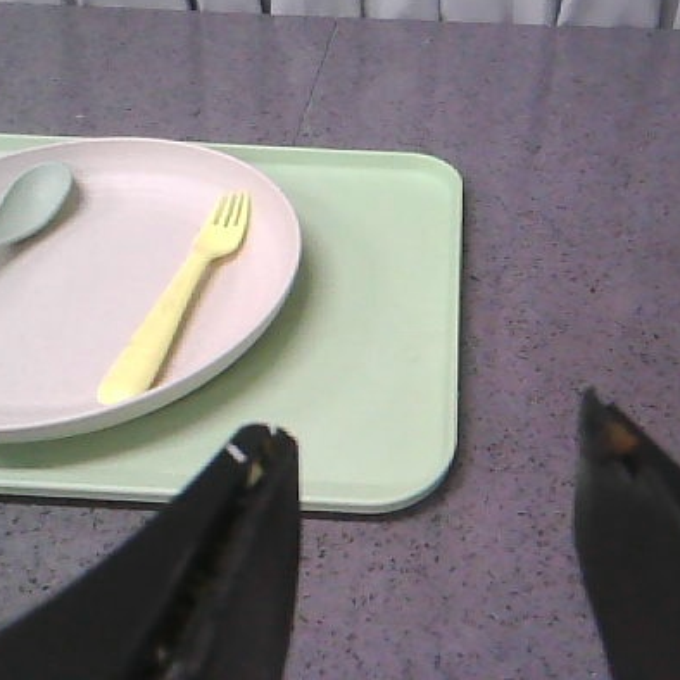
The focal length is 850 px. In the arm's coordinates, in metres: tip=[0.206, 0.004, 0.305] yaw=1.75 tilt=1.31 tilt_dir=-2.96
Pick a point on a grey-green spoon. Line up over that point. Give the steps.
Grey-green spoon: pixel (38, 192)
Going straight down, the gripper lands: below the picture
Gap right in the picture ≈ -0.221 m
Gap up in the picture ≈ 0.336 m
Picture right, in the arm's axes = (cos(yaw), sin(yaw)) = (cos(1.75), sin(1.75)) = (-0.178, 0.984)
Picture up, in the arm's axes = (-sin(yaw), cos(yaw)) = (-0.984, -0.178)
Move = gap right · picture right + gap up · picture up = -0.221 · (-0.178, 0.984) + 0.336 · (-0.984, -0.178) = (-0.291, -0.277) m
Goal = tip + move = (0.206, 0.004) + (-0.291, -0.277) = (-0.085, -0.273) m
Length of the move = √((-0.291)² + (-0.277)²) = 0.402 m
Lined up to begin with (within 0.02 m)? 0.402 ≥ 0.02, so no
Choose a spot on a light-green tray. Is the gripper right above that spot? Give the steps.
Light-green tray: pixel (354, 368)
Going straight down, the gripper lands: below the picture
Gap right in the picture ≈ -0.037 m
Gap up in the picture ≈ 0.216 m
Picture right, in the arm's axes = (cos(yaw), sin(yaw)) = (cos(1.75), sin(1.75)) = (-0.178, 0.984)
Picture up, in the arm's axes = (-sin(yaw), cos(yaw)) = (-0.984, -0.178)
Move = gap right · picture right + gap up · picture up = -0.037 · (-0.178, 0.984) + 0.216 · (-0.984, -0.178) = (-0.206, -0.075) m
Goal = tip + move = (0.206, 0.004) + (-0.206, -0.075) = (0.000, -0.071) m
Length of the move = √((-0.206)² + (-0.075)²) = 0.219 m
Lined up (within 0.02 m)? 0.219 ≥ 0.02, so no
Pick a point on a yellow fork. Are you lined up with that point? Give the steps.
Yellow fork: pixel (220, 239)
Going straight down, the gripper lands: below the picture
Gap right in the picture ≈ -0.117 m
Gap up in the picture ≈ 0.310 m
Picture right, in the arm's axes = (cos(yaw), sin(yaw)) = (cos(1.75), sin(1.75)) = (-0.178, 0.984)
Picture up, in the arm's axes = (-sin(yaw), cos(yaw)) = (-0.984, -0.178)
Move = gap right · picture right + gap up · picture up = -0.117 · (-0.178, 0.984) + 0.310 · (-0.984, -0.178) = (-0.284, -0.170) m
Goal = tip + move = (0.206, 0.004) + (-0.284, -0.170) = (-0.078, -0.166) m
Length of the move = √((-0.284)² + (-0.170)²) = 0.331 m
Lined up (within 0.02 m)? 0.331 ≥ 0.02, so no
